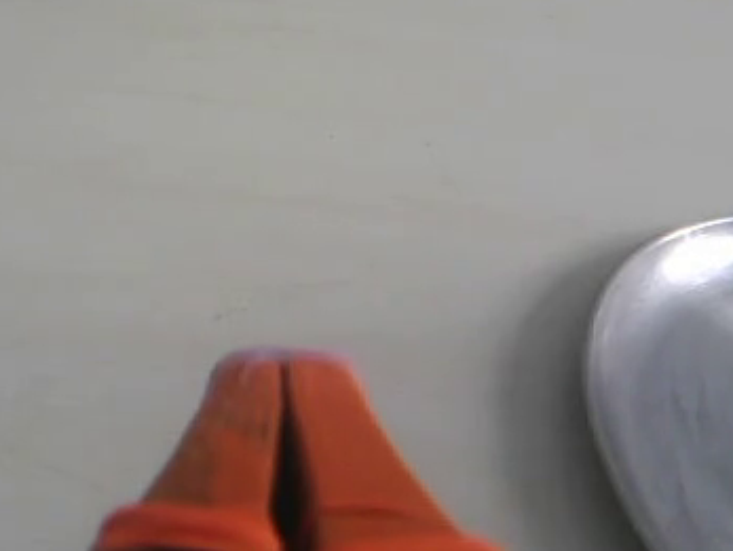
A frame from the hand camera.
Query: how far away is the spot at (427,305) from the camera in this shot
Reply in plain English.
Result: Along the camera's viewing axis, the spot at (427,305) is 39.9 cm out.
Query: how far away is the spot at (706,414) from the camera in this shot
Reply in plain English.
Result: Along the camera's viewing axis, the spot at (706,414) is 37.7 cm out.
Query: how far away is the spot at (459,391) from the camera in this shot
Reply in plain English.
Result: Along the camera's viewing axis, the spot at (459,391) is 36.8 cm out.
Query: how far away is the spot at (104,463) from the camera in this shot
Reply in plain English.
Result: Along the camera's viewing axis, the spot at (104,463) is 32.2 cm out.
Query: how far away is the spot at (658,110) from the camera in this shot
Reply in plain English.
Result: Along the camera's viewing axis, the spot at (658,110) is 53.7 cm out.
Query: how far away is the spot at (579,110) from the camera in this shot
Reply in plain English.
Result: Along the camera's viewing axis, the spot at (579,110) is 52.6 cm out.
